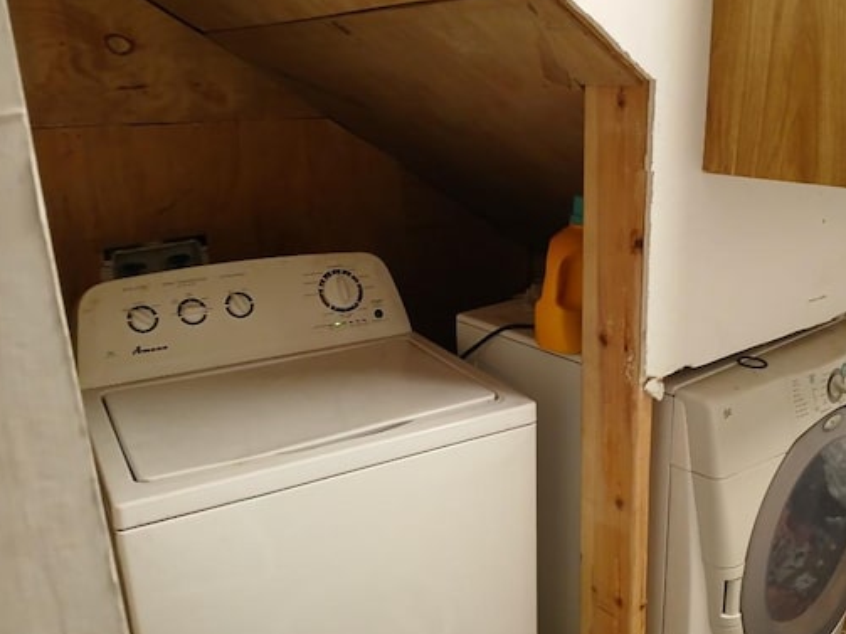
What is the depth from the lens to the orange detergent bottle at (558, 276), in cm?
145.3
